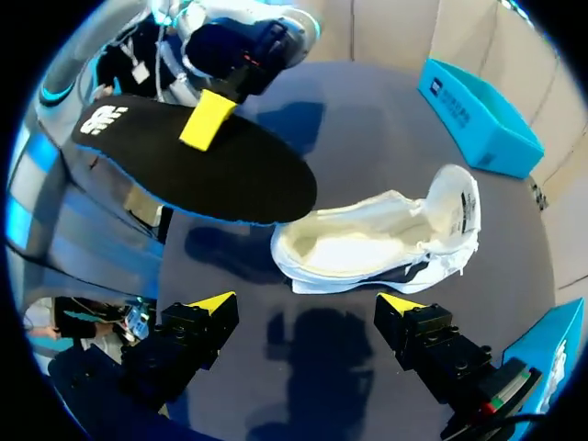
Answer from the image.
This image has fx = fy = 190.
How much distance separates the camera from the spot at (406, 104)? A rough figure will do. 412mm.
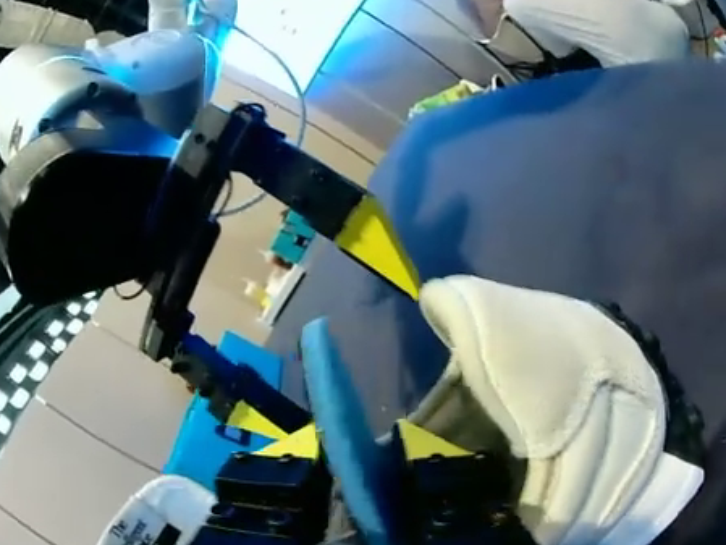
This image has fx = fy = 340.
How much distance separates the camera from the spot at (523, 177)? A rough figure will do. 285mm.
